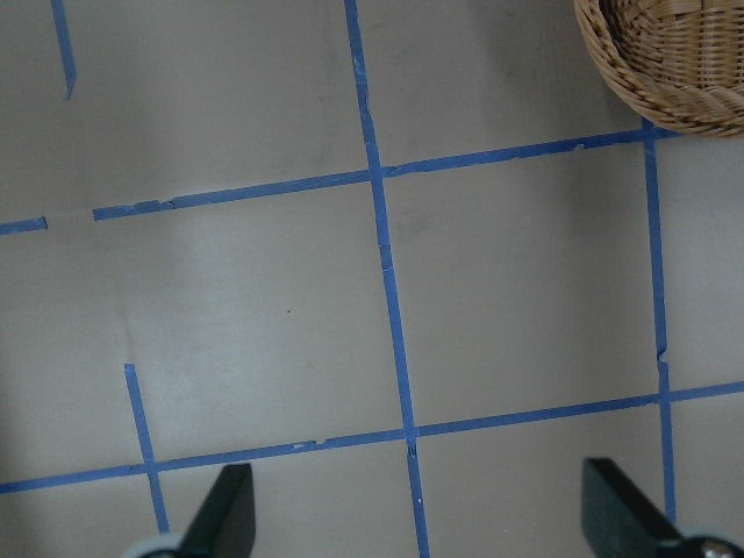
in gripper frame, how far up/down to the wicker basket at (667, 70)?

Up 19.9 cm.

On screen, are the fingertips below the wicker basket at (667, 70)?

Yes.

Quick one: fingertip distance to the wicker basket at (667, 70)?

About 42.6 cm.

